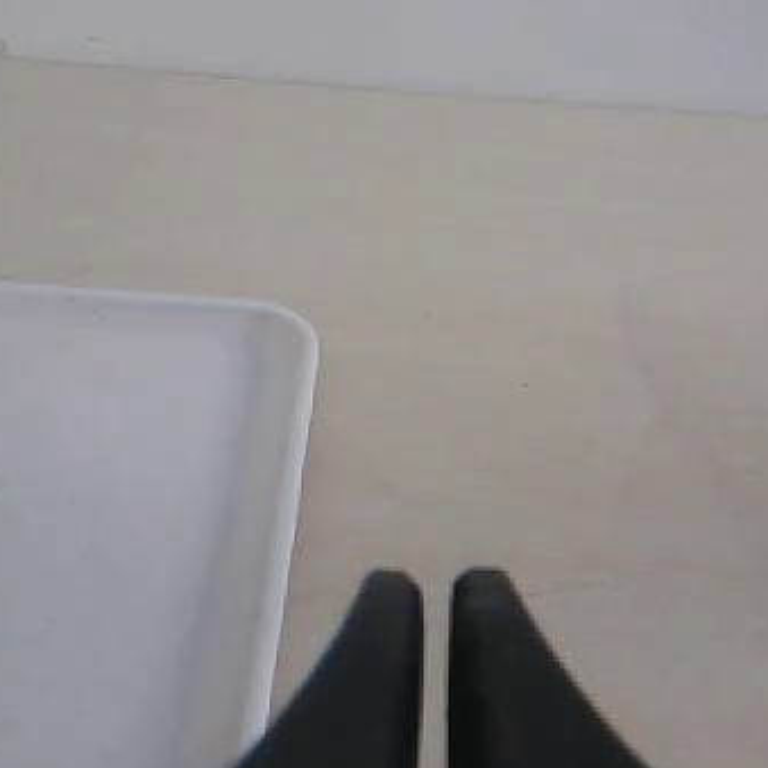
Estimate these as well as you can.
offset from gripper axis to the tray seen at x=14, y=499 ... 0.133m left; 0.095m down.
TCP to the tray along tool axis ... 0.212m.
